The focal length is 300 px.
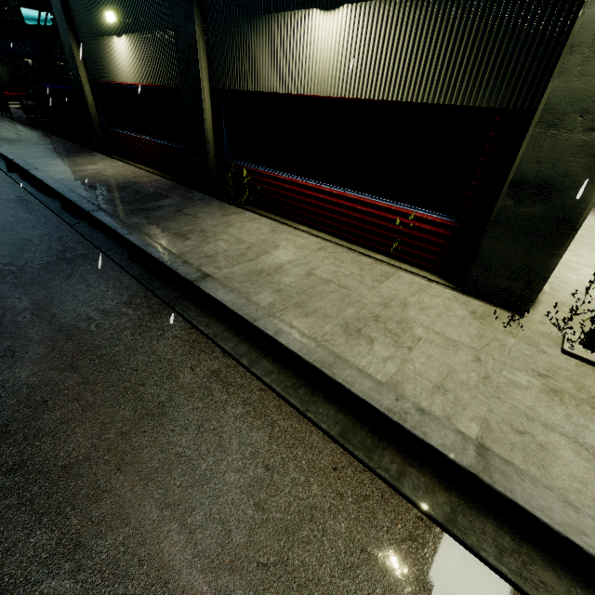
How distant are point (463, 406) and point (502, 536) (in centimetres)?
101

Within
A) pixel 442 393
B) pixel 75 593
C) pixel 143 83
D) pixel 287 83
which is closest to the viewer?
pixel 75 593

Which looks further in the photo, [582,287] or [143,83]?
[143,83]

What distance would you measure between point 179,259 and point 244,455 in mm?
3456

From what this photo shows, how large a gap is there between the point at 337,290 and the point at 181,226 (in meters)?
3.78

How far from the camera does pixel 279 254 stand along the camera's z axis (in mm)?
5488

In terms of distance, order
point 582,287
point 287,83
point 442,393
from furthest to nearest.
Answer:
point 287,83 → point 582,287 → point 442,393

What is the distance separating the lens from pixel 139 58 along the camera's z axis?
29.1ft

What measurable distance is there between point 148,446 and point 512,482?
304 cm

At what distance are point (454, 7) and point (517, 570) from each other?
602cm

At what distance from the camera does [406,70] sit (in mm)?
4531

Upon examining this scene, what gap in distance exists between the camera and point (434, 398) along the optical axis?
2.99 metres

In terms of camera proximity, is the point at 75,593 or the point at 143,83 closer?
the point at 75,593

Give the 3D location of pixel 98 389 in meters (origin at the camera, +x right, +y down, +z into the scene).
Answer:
(-2.10, 0.96, 3.13)

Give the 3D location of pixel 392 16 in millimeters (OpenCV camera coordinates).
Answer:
(1405, -4147, 4387)

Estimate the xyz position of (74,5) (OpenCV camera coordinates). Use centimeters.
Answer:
(-761, -999, 1016)

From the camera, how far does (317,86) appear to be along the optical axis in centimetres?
556

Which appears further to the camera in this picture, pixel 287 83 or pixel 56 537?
pixel 287 83

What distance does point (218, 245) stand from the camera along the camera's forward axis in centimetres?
562

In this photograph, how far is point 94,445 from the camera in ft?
8.66

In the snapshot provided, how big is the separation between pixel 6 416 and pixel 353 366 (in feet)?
11.2

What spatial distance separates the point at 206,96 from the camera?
24.4 feet

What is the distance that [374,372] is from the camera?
322 centimetres
